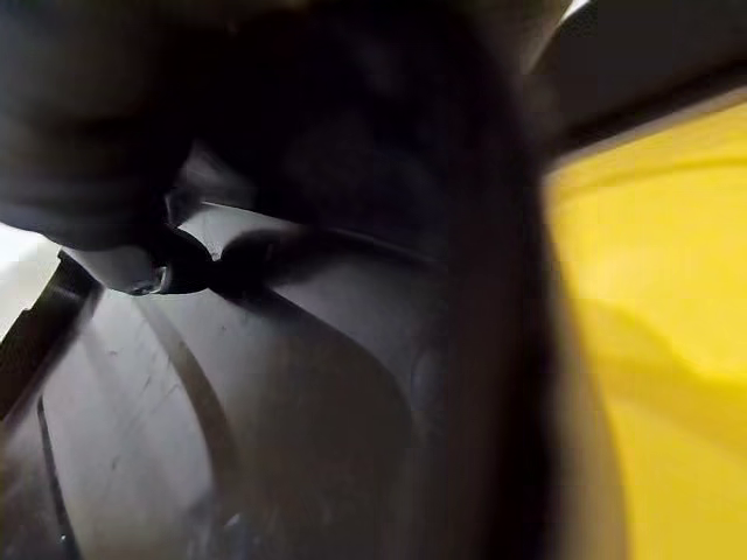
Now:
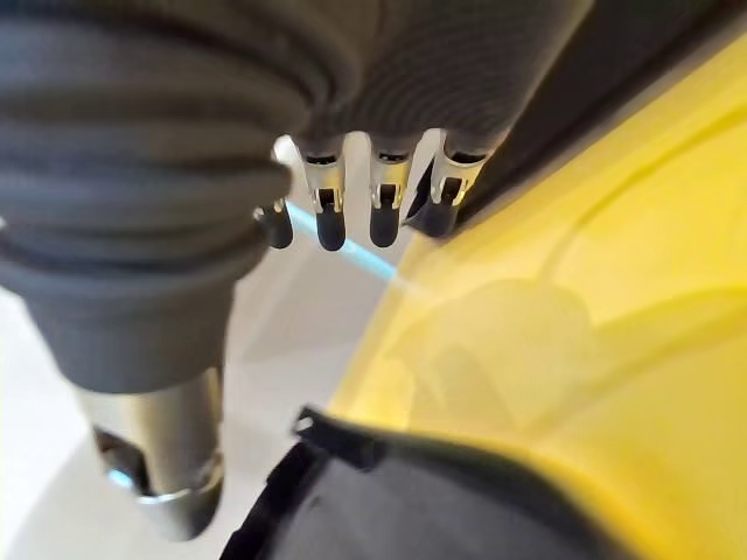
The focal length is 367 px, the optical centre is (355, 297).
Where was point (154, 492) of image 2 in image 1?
moved
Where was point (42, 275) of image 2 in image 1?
moved
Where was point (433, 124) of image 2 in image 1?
moved
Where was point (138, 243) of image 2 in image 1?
moved
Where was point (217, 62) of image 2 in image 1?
on the gripper
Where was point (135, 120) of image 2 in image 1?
moved
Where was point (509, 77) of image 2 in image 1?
on the gripper
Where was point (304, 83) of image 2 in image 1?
on the gripper
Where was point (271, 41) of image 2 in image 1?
on the gripper
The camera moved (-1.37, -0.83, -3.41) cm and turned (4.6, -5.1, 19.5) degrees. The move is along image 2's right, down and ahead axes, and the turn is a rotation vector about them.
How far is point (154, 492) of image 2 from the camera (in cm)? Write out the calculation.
Same point in image 1: it moved, so can't triangulate
Estimated depth ≈ 7.9 cm
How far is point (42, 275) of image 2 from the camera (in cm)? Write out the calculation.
Same point in image 1: it moved, so can't triangulate
Estimated depth ≈ 5.1 cm
